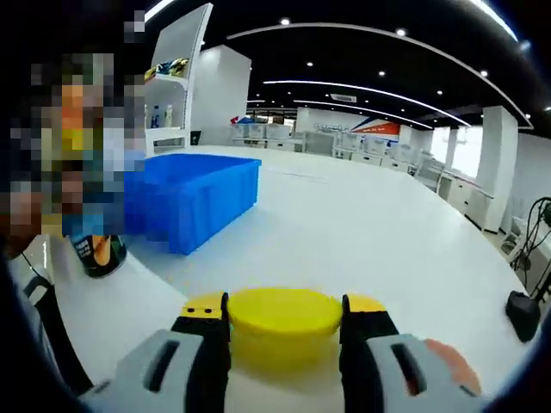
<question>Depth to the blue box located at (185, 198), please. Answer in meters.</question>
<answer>Approx. 0.14 meters.</answer>
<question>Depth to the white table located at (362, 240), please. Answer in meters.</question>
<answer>Approx. 0.22 meters.</answer>
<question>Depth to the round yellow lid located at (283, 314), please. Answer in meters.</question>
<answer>Approx. 0.08 meters.</answer>
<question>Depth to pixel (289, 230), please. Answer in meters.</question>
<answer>Approx. 0.23 meters.</answer>
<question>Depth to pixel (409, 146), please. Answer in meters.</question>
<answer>Approx. 1.88 meters.</answer>
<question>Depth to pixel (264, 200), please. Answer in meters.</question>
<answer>Approx. 0.32 meters.</answer>
